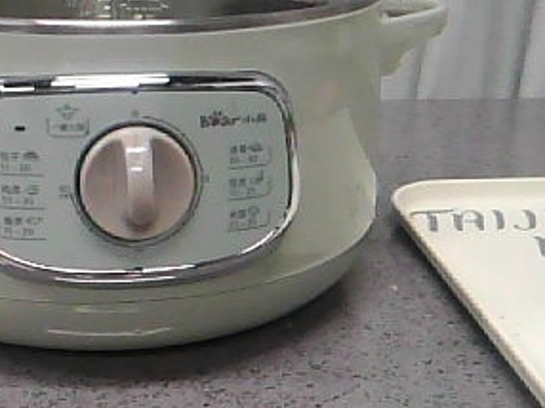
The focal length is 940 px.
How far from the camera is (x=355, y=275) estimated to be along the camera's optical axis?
458mm

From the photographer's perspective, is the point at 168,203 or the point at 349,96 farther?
the point at 349,96

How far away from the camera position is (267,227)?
1.114 feet

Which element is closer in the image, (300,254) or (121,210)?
(121,210)

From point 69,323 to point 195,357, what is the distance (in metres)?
0.062

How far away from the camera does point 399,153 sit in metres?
0.656

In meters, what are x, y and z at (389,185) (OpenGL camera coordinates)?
(0.071, 0.011, -0.586)

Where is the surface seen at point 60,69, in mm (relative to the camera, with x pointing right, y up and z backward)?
(-70, 44, -305)

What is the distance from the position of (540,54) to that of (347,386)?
518 millimetres

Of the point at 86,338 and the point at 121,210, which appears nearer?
the point at 121,210

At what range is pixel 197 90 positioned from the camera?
315mm

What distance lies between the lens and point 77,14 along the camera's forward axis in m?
0.512

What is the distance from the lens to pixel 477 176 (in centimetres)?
60.8

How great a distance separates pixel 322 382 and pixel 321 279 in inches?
1.75

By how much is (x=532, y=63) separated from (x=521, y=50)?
15 mm

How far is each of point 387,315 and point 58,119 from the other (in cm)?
18.3

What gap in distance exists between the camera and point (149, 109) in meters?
0.309

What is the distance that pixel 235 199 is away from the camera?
0.330m

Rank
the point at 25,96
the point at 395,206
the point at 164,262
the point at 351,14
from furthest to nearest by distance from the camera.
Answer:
the point at 395,206
the point at 351,14
the point at 164,262
the point at 25,96

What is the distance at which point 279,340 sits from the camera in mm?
392

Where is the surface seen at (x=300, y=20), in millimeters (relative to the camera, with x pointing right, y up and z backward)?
(9, 64, -336)

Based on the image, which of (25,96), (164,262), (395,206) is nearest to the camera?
(25,96)

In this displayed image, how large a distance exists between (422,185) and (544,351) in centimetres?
17.4
